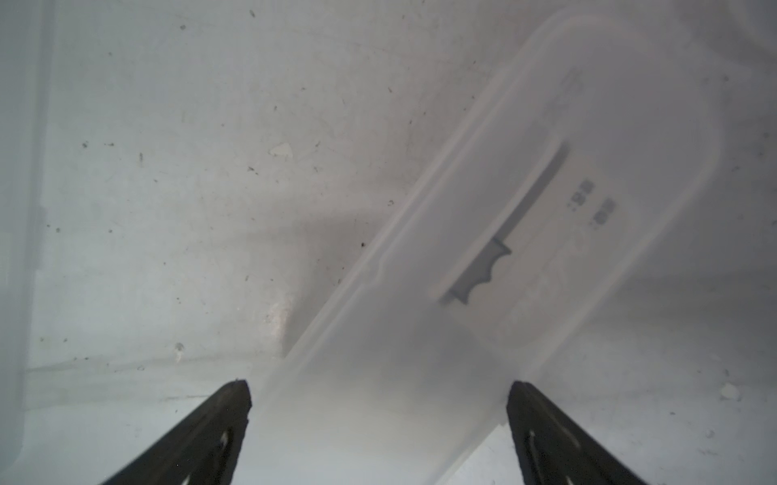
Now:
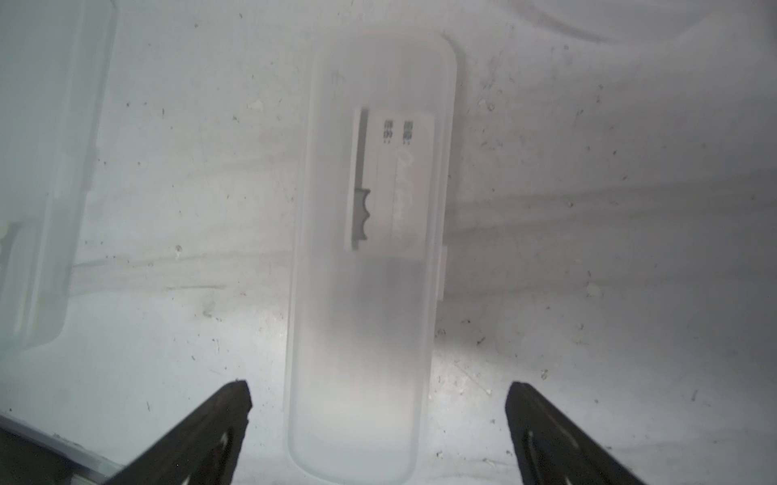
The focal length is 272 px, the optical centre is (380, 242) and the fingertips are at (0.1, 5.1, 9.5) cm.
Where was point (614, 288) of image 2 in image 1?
[758, 389]
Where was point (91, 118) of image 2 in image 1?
[28, 164]
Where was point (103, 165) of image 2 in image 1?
[56, 233]
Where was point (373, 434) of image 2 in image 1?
out of view
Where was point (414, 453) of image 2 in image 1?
out of view
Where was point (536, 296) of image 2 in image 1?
[659, 398]
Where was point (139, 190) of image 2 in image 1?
[113, 269]
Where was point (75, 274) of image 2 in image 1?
[31, 381]
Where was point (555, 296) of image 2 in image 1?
[682, 398]
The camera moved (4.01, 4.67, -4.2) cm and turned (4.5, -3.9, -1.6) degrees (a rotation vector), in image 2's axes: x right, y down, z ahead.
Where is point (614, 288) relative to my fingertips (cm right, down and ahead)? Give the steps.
In image 1: (758, 389)
Lens distortion: small
Corrected for the turn = (758, 389) rotated by (-4.5, 3.9, 1.6) degrees = (836, 449)
Parallax in x = 836 - 614 = 222 px
Pixels from centre = 836 - 380 = 456 px
Depth = (focal length * move right - pixels from centre * move ahead) / parallax = (272 * 4.01 - 456 * (-4.2)) / 222 = (1090.72 - (-1915.2)) / 222 = 3005.92 / 222 = 13.5 cm
Right of the camera: about 11.6 cm
Down from the camera: about 2.1 cm
From the fingertips = (right, down, depth) - fingertips = (11.6, 2.1, 13.5) - (0.1, 5.1, 9.5) = (11.5, -3.0, 4.0) cm
Between the fingers? no
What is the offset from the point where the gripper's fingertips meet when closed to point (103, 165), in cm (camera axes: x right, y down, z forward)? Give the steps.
In image 1: (56, 233)
Lens distortion: small
Corrected for the turn = (56, 233) rotated by (-4.5, 3.9, 1.6) degrees = (98, 246)
Parallax in y = 246 - 165 = 81 px
Pixels from centre = 246 - 242 = 4 px
Depth = (focal length * move down - pixels from centre * move ahead) / parallax = (272 * 4.67 - 4 * (-4.2)) / 81 = (1270.24 - (-16.8)) / 81 = 1287.04 / 81 = 15.9 cm
Right of the camera: about -16.2 cm
Down from the camera: about -4.2 cm
From the fingertips = (right, down, depth) - fingertips = (-16.2, -4.2, 15.9) - (0.1, 5.1, 9.5) = (-16.3, -9.3, 6.4) cm
Between the fingers? no
